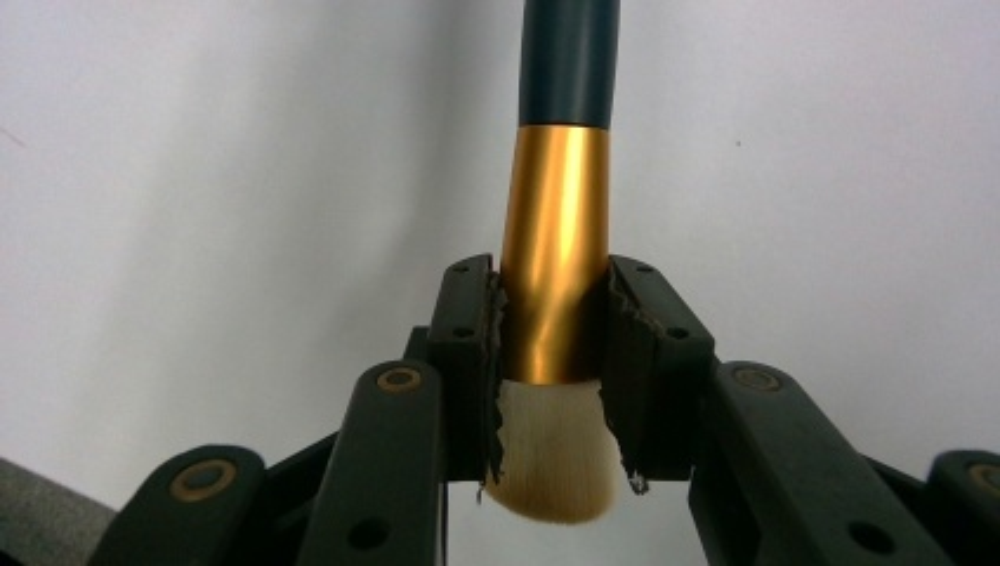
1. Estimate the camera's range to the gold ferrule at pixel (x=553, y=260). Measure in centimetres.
Estimated at 9.6 cm.
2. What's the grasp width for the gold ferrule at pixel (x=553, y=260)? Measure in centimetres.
Roughly 2.0 cm.
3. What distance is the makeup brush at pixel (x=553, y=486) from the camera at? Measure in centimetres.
Roughly 9.5 cm from the viewpoint.
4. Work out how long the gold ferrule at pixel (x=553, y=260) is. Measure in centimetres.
It measures roughly 4.7 cm.
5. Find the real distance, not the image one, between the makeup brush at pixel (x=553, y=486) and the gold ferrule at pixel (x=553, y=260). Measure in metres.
It's about 0.042 m.
